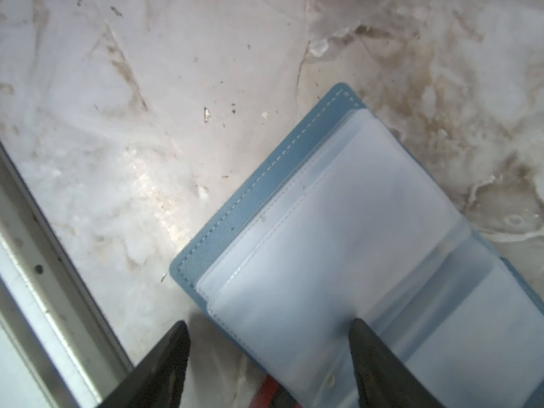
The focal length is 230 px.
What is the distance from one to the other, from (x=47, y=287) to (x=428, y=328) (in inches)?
6.36

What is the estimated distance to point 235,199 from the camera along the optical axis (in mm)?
97

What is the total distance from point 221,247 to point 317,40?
92 millimetres

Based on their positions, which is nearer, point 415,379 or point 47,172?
point 415,379

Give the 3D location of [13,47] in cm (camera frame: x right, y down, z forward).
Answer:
(-10.7, -6.0, 9.3)

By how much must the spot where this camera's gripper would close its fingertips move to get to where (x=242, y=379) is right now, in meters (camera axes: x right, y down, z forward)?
(-0.013, 0.021, 0.005)

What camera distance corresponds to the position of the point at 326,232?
9.2cm

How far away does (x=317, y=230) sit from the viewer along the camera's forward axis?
0.301ft

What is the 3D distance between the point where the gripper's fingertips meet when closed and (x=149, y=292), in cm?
5.4

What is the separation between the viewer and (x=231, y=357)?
100mm

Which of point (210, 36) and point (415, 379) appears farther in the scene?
point (210, 36)

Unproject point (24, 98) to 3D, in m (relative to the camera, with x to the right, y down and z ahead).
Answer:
(-0.103, -0.041, 0.094)

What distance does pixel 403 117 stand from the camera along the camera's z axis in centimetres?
10.1

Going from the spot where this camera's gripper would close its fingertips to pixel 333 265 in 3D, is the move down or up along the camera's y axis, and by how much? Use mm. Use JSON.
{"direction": "up", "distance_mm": 27}

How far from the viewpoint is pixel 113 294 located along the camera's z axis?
3.83 inches

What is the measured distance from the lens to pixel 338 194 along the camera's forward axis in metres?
0.091

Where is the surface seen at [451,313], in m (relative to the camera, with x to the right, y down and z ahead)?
(0.076, 0.043, 0.097)

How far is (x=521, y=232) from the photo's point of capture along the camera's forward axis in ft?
0.341

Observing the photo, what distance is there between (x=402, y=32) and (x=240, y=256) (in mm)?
114

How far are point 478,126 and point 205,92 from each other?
0.121 metres

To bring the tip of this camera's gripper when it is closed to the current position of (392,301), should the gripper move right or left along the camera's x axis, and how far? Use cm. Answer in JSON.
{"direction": "right", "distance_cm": 5.0}

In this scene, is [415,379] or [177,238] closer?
[415,379]

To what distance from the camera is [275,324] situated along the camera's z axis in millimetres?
91
